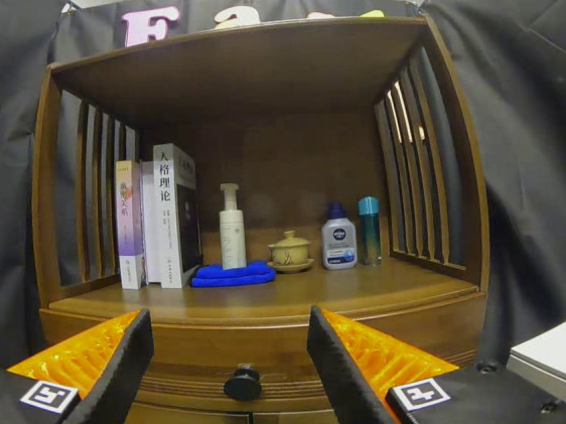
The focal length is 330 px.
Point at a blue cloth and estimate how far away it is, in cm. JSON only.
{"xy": [256, 272], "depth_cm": 50.9}
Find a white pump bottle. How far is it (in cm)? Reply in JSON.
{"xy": [230, 217], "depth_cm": 58.9}
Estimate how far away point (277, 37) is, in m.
0.383
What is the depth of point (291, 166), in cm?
69.2
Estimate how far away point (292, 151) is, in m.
0.696
